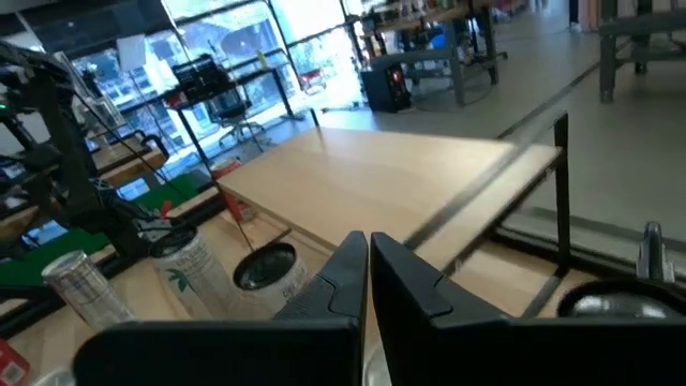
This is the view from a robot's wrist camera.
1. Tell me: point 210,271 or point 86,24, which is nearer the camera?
point 210,271
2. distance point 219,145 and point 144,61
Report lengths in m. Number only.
1.05
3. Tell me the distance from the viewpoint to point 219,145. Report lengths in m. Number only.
3.77
